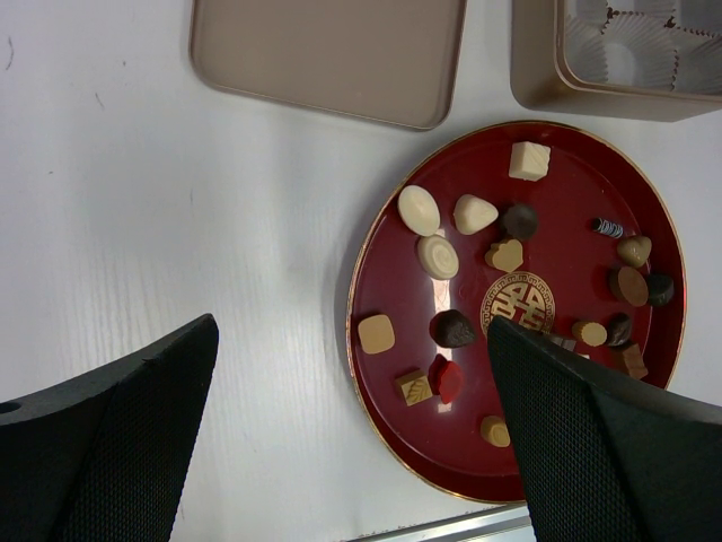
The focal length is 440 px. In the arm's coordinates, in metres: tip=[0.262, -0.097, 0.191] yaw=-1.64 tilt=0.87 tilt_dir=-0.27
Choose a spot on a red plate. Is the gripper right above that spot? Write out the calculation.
Red plate: pixel (592, 181)
Going straight down, the gripper lands at: (296, 290)
Error right in the image ≈ 0.248 m
Error up in the image ≈ 0.089 m
Image right, in the arm's axes = (cos(yaw), sin(yaw)) = (cos(-1.64), sin(-1.64)) = (-0.069, -0.998)
Image up, in the arm's axes = (-sin(yaw), cos(yaw)) = (0.998, -0.069)
Move = error right × image right + error up × image up = 0.248 × (-0.069, -0.998) + 0.089 × (0.998, -0.069) = (0.072, -0.254) m
New position = tip + move = (0.262, -0.097) + (0.072, -0.254) = (0.334, -0.351) m
Distance to move = √(0.072² + (-0.254)²) = 0.264 m
Lined up (within 0.02 m)? 0.264 ≥ 0.02, so no
